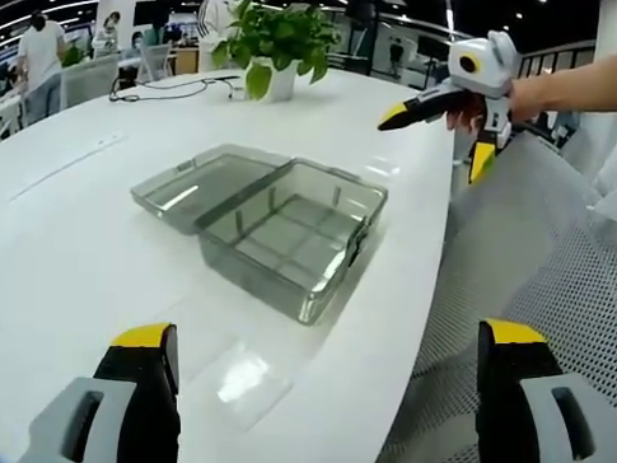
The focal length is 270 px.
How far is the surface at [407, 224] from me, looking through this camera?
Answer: About 12.2 inches from the camera.
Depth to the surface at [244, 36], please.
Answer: Approximately 21.5 inches.
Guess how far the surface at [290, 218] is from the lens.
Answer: That's 11.4 inches.
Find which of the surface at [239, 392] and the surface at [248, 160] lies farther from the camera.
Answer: The farther one is the surface at [248, 160].
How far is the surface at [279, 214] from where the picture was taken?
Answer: Maybe 11.5 inches.
